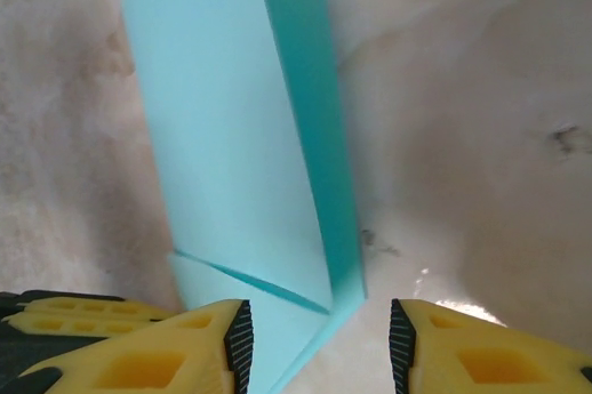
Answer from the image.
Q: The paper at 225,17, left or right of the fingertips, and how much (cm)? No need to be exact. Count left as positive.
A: 3
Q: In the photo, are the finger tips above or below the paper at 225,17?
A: below
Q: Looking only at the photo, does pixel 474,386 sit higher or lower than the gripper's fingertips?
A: lower
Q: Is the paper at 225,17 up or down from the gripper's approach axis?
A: up
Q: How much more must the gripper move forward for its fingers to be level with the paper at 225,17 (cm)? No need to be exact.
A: 7
